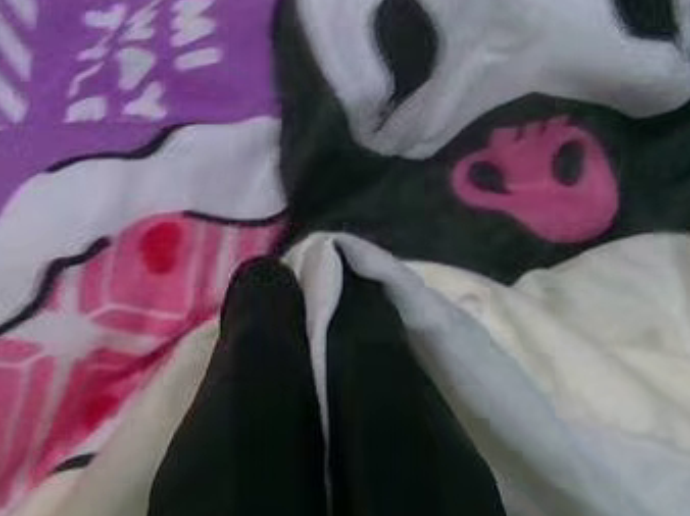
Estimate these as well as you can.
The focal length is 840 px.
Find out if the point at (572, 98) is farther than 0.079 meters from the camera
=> Yes
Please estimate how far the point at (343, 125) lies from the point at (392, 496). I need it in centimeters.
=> Roughly 9.8 centimeters
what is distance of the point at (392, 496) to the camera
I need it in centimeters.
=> Roughly 6.8 centimeters
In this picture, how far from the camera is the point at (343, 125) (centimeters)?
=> Roughly 15.5 centimeters
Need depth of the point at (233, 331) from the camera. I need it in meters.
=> Roughly 0.084 meters
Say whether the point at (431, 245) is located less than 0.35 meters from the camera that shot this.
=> Yes
